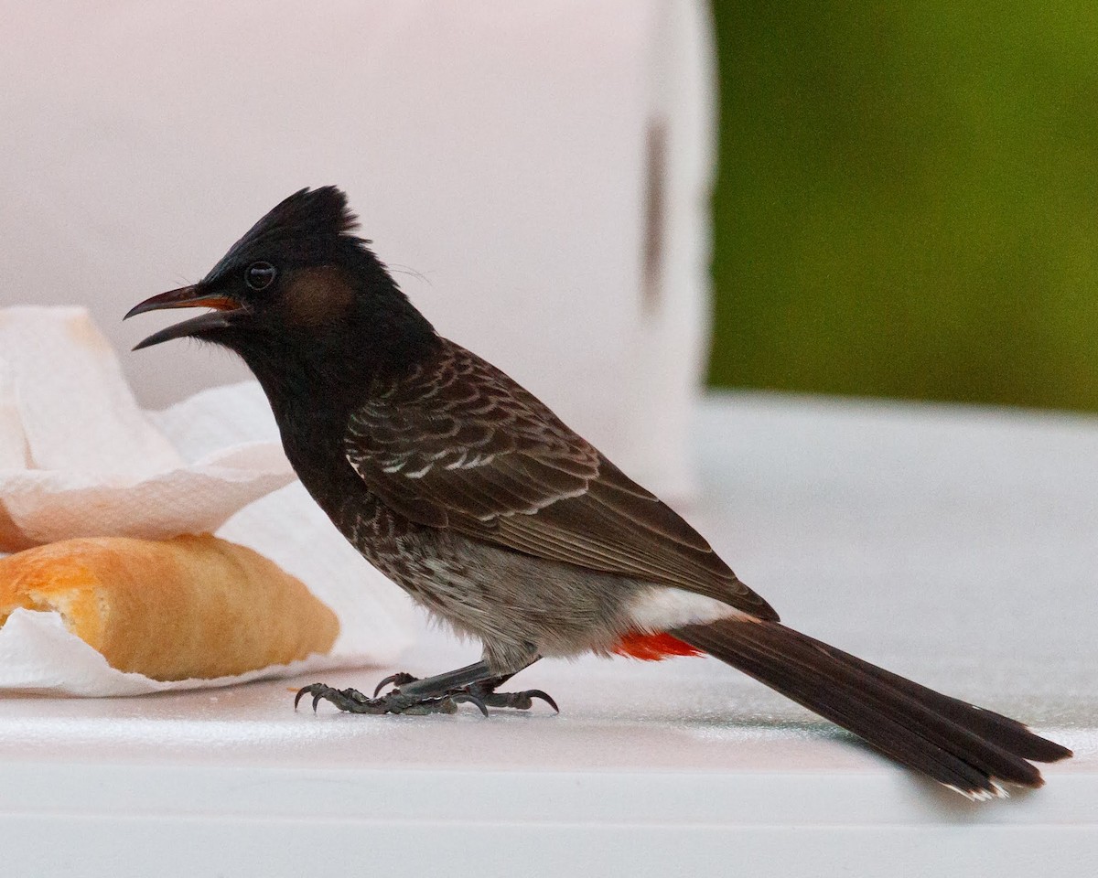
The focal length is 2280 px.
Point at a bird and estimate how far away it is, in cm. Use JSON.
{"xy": [520, 508], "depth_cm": 43.5}
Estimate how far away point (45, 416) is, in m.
0.486
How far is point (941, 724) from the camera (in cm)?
39.7
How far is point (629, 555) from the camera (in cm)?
43.3
